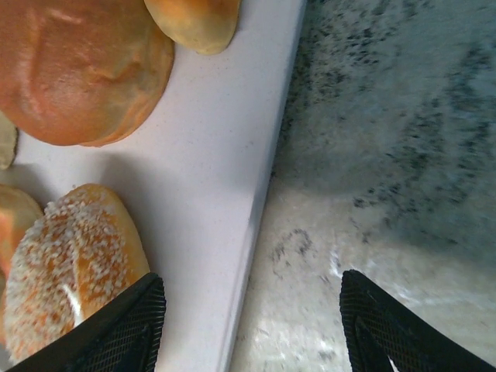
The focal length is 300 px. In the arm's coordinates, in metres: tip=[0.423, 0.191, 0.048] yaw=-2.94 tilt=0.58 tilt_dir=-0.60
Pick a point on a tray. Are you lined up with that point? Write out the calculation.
Tray: at (212, 146)
Where the gripper would land: (286, 256)
Error right in the picture: about -0.034 m
Error up in the picture: about 0.046 m
Picture right, in the arm's axes = (cos(yaw), sin(yaw)) = (cos(-2.94), sin(-2.94)) = (-0.980, -0.200)
Picture up, in the arm's axes = (-sin(yaw), cos(yaw)) = (0.200, -0.980)
Move = error right * picture right + error up * picture up = -0.034 * (-0.980, -0.200) + 0.046 * (0.200, -0.980) = (0.043, -0.038) m
Goal = tip + move = (0.423, 0.191) + (0.043, -0.038) = (0.466, 0.153) m
Length of the move = sqrt(0.043^2 + (-0.038)^2) = 0.057 m
Lined up (within 0.02 m)? 0.057 >= 0.02, so no
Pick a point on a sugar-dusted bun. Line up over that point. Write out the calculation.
Sugar-dusted bun: at (67, 271)
Where the gripper would land: (286, 256)
Error right in the picture: about -0.080 m
Error up in the picture: about -0.005 m
Picture right, in the arm's axes = (cos(yaw), sin(yaw)) = (cos(-2.94), sin(-2.94)) = (-0.980, -0.200)
Picture up, in the arm's axes = (-sin(yaw), cos(yaw)) = (0.200, -0.980)
Move = error right * picture right + error up * picture up = -0.080 * (-0.980, -0.200) + (-0.005) * (0.200, -0.980) = (0.077, 0.021) m
Goal = tip + move = (0.423, 0.191) + (0.077, 0.021) = (0.500, 0.212) m
Length of the move = sqrt(0.077^2 + 0.021^2) = 0.080 m
Lined up before moving (within 0.02 m)? 0.080 >= 0.02, so no
